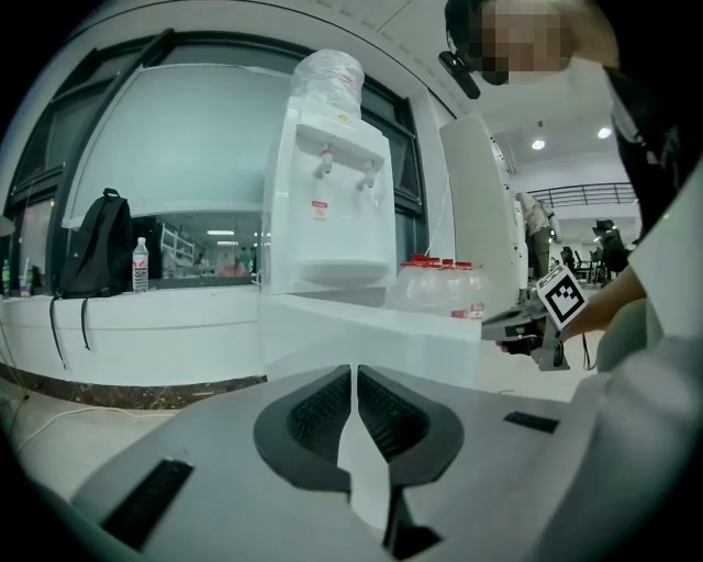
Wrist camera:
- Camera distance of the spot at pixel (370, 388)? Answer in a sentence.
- The spot at pixel (370, 388) lies at roughly 8.8 cm from the camera.
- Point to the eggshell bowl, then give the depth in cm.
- The camera can't see the eggshell bowl from here.
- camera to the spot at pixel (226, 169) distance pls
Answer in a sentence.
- The spot at pixel (226, 169) lies at roughly 65.2 cm from the camera.
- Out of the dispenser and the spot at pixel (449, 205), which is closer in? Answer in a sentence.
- Between the dispenser and the spot at pixel (449, 205), the lens is nearest to the dispenser.
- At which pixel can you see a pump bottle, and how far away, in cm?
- I can't find the pump bottle in this picture.
